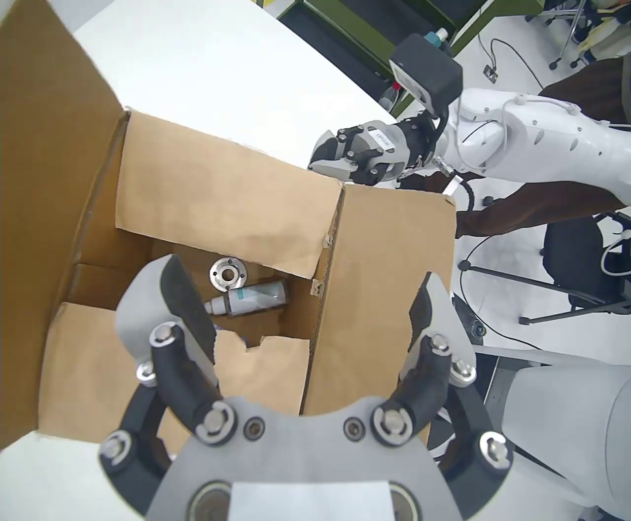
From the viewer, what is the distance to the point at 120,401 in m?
0.189

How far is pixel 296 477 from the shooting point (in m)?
0.048

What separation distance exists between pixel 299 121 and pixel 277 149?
77 millimetres

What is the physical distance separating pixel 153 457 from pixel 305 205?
249 mm

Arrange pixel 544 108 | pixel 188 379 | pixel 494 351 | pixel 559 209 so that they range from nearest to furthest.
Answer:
pixel 188 379, pixel 544 108, pixel 494 351, pixel 559 209

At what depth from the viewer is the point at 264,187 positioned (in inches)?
10.41

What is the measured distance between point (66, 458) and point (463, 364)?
0.486m

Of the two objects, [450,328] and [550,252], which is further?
[550,252]

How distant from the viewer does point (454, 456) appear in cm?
6.7

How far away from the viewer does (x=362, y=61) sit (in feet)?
3.456

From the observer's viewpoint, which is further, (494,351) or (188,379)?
(494,351)

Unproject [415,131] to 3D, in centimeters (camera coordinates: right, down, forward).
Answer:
(13.3, -16.2, 28.3)

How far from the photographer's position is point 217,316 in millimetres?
359

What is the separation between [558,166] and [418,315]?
38.3 cm

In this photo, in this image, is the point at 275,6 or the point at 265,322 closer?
the point at 265,322

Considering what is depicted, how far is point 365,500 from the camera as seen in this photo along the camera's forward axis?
0.044 metres

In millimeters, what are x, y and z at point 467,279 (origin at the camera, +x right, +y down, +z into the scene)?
(911, 90, 1310)

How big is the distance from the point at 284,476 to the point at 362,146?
0.306m

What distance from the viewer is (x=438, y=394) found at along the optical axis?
0.229 feet

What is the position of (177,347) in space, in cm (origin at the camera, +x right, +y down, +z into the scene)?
(-4.3, 2.8, 7.7)

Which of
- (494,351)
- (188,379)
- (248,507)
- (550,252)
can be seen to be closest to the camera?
(248,507)

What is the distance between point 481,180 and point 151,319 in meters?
1.833

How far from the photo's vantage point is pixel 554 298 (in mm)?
1448
